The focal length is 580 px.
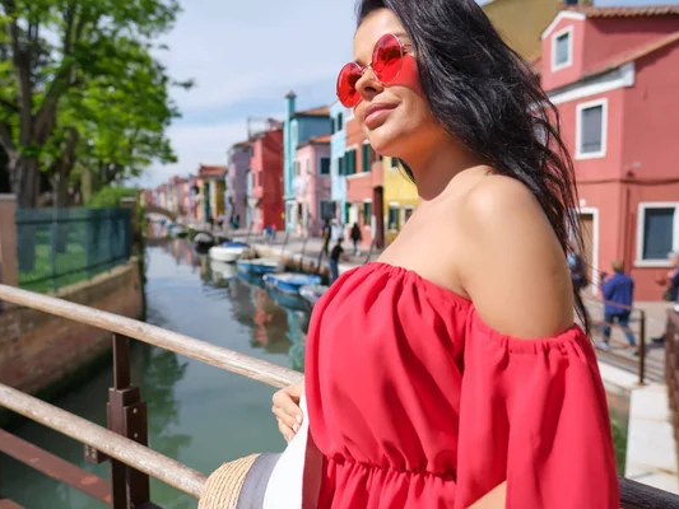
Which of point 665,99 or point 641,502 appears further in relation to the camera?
point 665,99

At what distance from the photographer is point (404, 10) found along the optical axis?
3.33ft

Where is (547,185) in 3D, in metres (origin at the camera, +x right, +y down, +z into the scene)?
(0.35, -0.12, 0.99)

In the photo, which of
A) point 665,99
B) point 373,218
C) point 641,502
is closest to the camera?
point 641,502

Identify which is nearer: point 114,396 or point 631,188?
point 114,396

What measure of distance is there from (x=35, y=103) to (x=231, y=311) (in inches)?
319

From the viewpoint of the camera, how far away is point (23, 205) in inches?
534

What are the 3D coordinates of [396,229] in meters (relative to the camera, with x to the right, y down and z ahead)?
(2.23, -0.96, 22.64)

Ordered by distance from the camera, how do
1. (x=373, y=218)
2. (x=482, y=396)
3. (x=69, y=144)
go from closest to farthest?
(x=482, y=396), (x=69, y=144), (x=373, y=218)

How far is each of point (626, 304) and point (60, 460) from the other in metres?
9.08

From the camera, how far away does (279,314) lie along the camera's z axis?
17.9m

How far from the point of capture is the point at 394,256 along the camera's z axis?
39.0 inches

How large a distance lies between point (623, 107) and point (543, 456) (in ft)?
45.8

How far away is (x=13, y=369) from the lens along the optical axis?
306 inches

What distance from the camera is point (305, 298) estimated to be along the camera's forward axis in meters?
18.7

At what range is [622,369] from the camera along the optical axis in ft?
26.7

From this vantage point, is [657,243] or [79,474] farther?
[657,243]

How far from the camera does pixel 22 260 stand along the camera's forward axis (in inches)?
353

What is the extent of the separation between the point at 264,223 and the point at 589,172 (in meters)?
32.7

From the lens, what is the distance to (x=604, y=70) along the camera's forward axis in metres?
13.0

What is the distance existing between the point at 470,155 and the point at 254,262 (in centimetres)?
2427

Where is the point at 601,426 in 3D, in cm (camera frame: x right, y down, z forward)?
(34, 22, 76)

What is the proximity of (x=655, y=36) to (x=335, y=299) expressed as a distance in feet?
53.0
